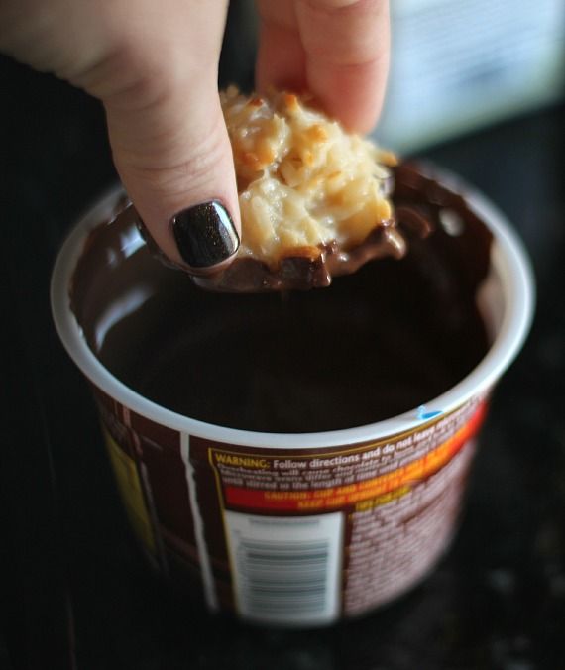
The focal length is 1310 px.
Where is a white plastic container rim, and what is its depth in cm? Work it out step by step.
Pixel: (403, 422)
Endpoints: (70, 355), (530, 323)
Apparent span = sqrt((530 - 70)^2 + (355 - 323)^2) = 461 px
Physical span: about 9.0 cm
Distance from the camera = focal length * physical span / apparent span = 1310 * 9.0 / 461 = 25.6 cm
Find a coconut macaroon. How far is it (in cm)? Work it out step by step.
Pixel: (303, 177)
Endpoints: (220, 96), (398, 249)
Apparent span = sqrt((398 - 220)^2 + (249 - 96)^2) = 235 px
Physical span: about 4.5 cm
Distance from the camera = focal length * physical span / apparent span = 1310 * 4.5 / 235 = 25.1 cm
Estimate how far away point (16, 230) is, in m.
0.32
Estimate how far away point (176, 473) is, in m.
0.25
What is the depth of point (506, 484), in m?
0.31
